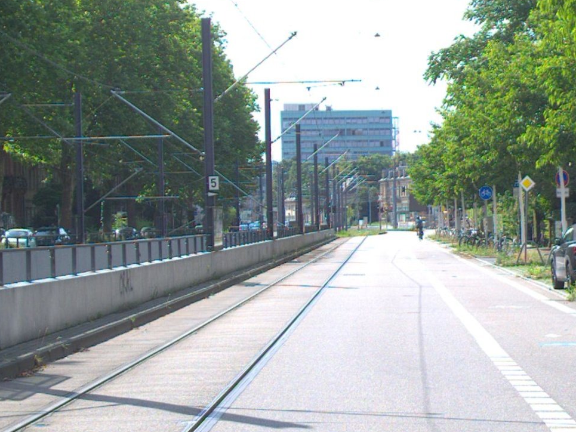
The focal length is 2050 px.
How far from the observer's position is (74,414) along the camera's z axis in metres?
17.0

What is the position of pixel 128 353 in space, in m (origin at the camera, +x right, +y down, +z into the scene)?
(-1.92, 1.65, 24.78)

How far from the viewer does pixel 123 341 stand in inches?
1084

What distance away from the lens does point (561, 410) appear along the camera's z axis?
667 inches

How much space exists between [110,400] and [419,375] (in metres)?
3.88

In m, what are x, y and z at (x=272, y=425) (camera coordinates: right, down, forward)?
(-0.12, 1.61, 15.76)

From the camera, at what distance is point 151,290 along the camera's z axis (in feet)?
121

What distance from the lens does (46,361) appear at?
22.7 meters

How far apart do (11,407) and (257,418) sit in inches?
102

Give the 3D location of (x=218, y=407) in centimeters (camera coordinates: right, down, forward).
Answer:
(-59, 161, 1735)

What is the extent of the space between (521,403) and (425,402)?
2.78 feet

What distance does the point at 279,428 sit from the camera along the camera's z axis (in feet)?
51.2

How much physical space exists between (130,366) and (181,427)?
23.0ft

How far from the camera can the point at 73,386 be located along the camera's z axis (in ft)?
65.0

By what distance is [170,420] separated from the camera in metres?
16.3

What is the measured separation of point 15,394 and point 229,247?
3471cm

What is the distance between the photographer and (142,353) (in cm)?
2479
